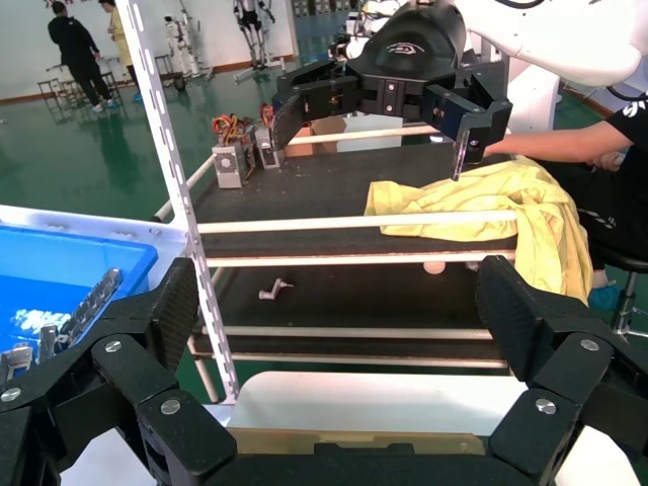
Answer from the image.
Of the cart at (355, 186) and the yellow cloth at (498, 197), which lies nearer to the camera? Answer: yellow cloth
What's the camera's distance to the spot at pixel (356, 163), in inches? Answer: 63.2
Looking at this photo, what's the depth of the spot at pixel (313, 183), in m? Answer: 1.480
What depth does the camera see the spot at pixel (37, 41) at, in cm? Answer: 564.2
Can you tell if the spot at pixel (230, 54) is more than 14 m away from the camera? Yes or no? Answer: No.
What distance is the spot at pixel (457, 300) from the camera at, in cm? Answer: 150.2
